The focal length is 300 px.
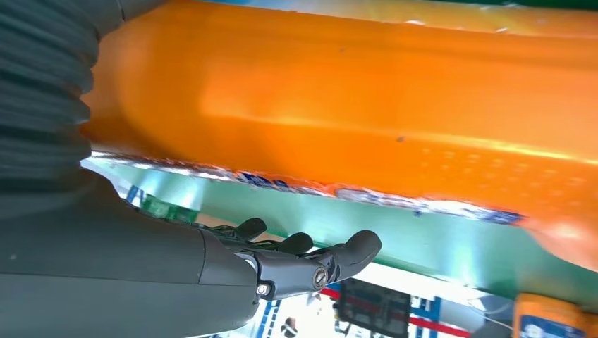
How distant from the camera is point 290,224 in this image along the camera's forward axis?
563 mm
